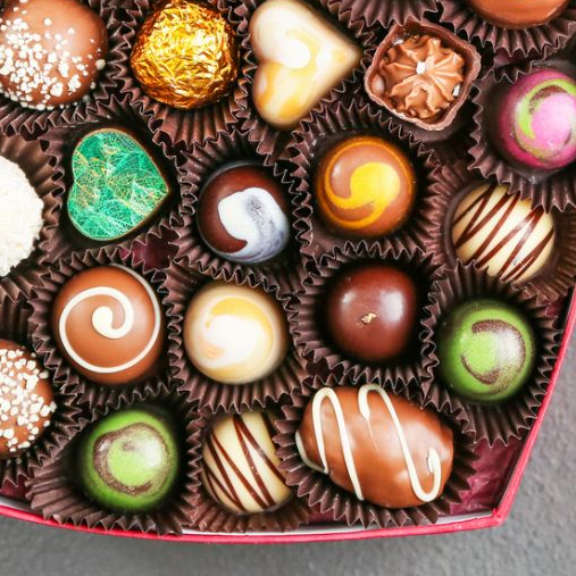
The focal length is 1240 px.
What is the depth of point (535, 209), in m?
0.312
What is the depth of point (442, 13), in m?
0.305
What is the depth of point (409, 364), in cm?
30.9
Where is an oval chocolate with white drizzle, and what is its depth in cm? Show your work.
Pixel: (376, 445)
Edges: (305, 417), (449, 474)
Span in pixels = √((449 − 305)² + (474 − 417)²) = 155 px
Physical span ≈ 3.7 cm
Distance = focal length × physical span / span in pixels = 1240 × 3.7 / 155 = 29.6 cm
